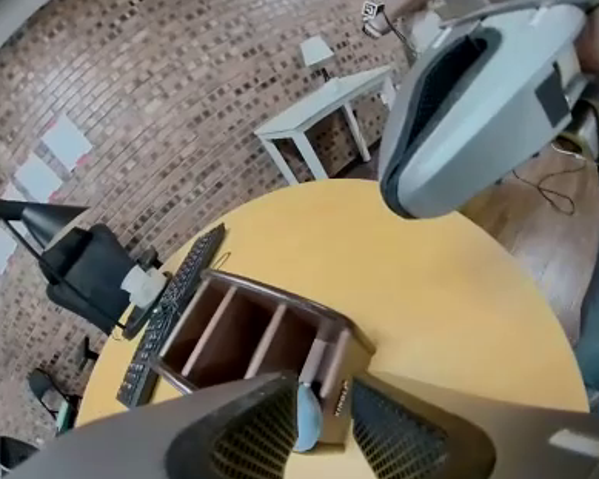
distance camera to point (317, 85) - 170.9 centimetres
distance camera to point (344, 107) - 181.7 centimetres
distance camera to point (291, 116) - 136.4 centimetres
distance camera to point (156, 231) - 151.4 centimetres
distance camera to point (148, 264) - 99.0 centimetres
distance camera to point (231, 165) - 162.6 centimetres
